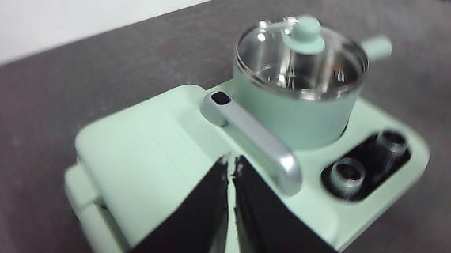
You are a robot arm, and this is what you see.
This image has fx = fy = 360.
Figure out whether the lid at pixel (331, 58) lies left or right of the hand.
Right for the lid at pixel (331, 58).

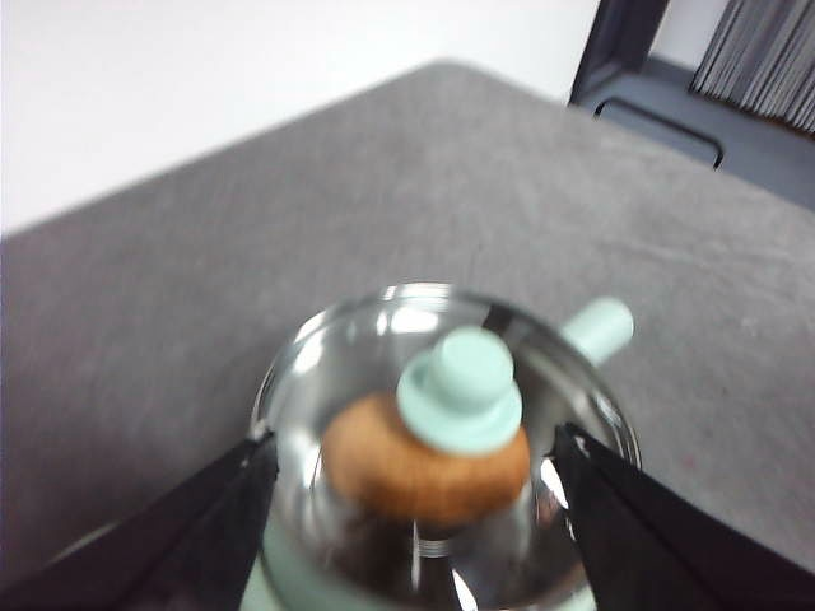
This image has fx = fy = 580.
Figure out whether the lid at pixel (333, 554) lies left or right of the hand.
Left for the lid at pixel (333, 554).

